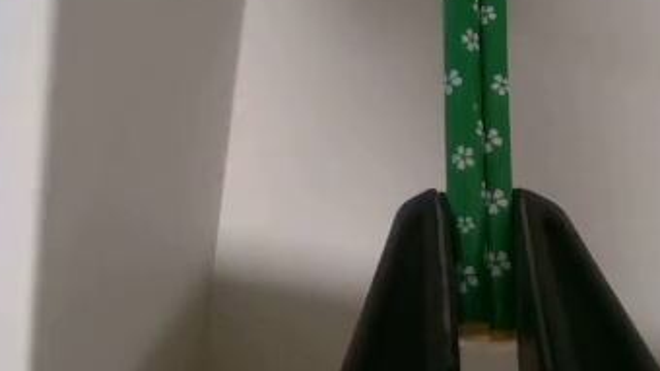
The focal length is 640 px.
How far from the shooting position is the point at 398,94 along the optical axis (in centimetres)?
30.3

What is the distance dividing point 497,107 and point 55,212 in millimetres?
144

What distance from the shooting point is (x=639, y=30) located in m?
0.27

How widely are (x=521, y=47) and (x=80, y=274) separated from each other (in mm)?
202

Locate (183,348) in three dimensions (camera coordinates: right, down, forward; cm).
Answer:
(-6.8, 7.8, 31.1)

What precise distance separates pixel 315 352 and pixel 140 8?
0.587 feet

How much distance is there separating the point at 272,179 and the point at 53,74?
0.430 ft

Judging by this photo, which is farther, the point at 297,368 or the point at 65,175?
the point at 297,368

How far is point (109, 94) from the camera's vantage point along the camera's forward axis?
0.23m

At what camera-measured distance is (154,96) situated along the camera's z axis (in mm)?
262

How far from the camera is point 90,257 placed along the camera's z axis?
0.767 ft

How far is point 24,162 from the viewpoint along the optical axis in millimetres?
205

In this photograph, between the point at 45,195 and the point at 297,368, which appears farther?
the point at 297,368

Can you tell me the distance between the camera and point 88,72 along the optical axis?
22.3 cm

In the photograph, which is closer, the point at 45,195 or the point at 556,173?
the point at 45,195

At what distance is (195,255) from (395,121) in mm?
114

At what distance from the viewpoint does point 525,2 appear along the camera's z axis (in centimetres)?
28.2

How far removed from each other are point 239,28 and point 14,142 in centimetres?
13.8

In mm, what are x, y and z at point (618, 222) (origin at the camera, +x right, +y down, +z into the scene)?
(135, 17, 281)

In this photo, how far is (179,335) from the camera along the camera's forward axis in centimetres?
30.5

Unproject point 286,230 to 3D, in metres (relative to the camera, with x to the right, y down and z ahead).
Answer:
(-0.021, 0.023, 0.324)
